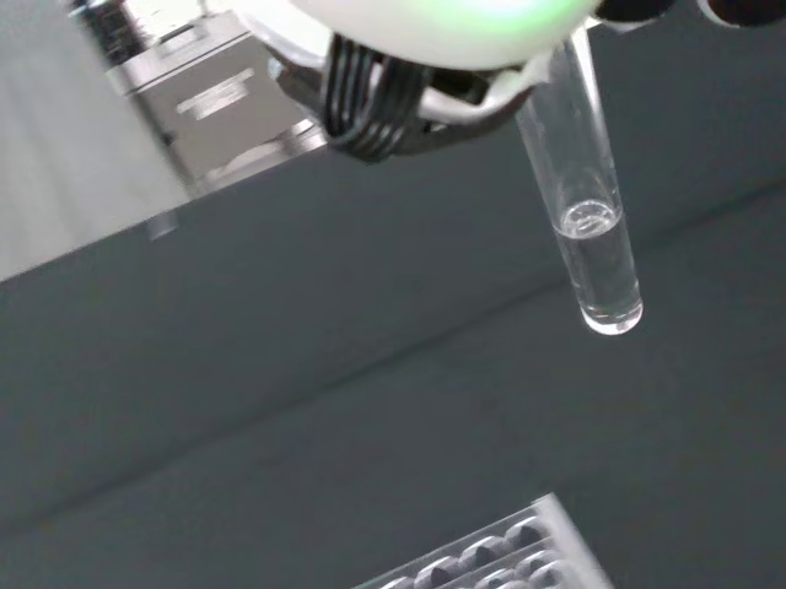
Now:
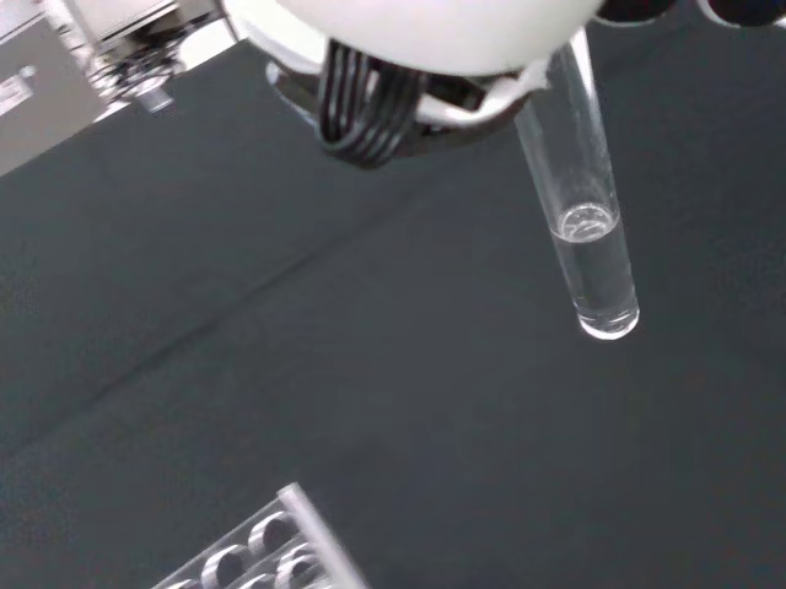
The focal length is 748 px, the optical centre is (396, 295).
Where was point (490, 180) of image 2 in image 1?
[731, 238]
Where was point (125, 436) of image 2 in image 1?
[365, 421]
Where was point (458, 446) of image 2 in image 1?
[688, 490]
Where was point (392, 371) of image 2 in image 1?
[621, 407]
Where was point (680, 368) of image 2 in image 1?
out of view
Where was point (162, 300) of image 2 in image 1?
[400, 304]
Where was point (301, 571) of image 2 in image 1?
[547, 573]
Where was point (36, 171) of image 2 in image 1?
[289, 172]
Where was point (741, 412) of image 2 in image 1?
out of view
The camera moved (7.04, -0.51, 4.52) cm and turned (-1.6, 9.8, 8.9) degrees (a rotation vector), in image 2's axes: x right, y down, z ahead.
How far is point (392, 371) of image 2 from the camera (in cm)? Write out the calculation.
Match in image 1: (621, 407)
Lens distortion: small
Corrected for the turn = (621, 407) rotated by (1.6, -9.8, -8.9) degrees = (499, 357)
Shift in x = 499 - 392 = 107 px
Pixels from centre = 499 - 396 = 103 px
Depth = (focal length × move right - pixels from centre × move ahead) / shift = (748 × 7.04 - 103 × 4.52) / 107 = (5265.92 - 465.56) / 107 = 4800.36 / 107 = 44.9 cm
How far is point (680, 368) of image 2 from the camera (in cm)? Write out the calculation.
Match in image 1: out of view, so can't triangulate
Estimated depth ≈ 41.0 cm
